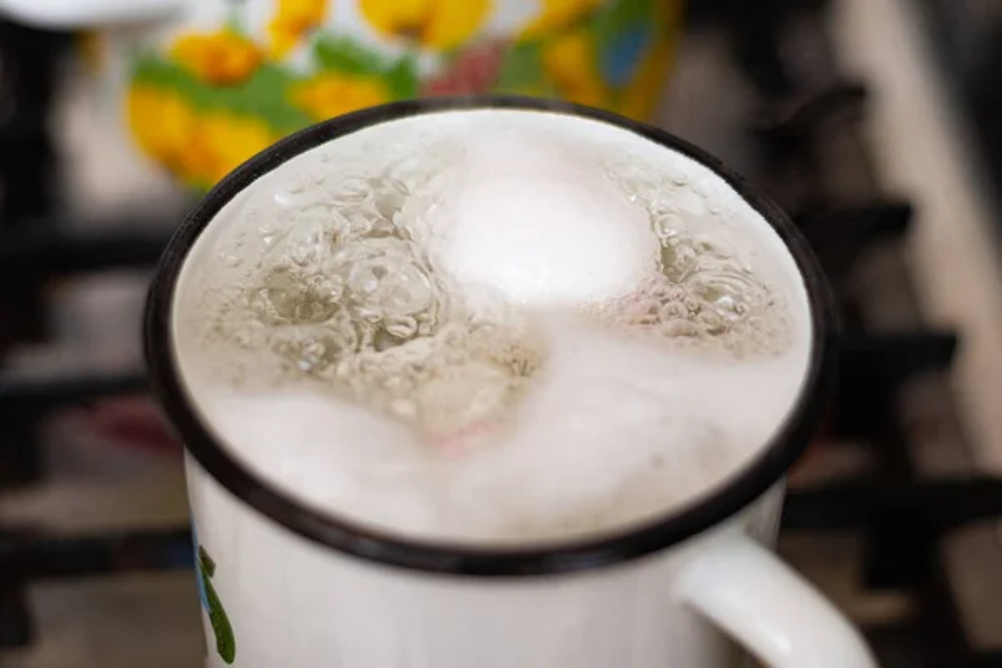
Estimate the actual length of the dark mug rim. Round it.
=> 0.09 meters.
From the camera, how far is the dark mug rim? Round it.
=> 0.25 meters.
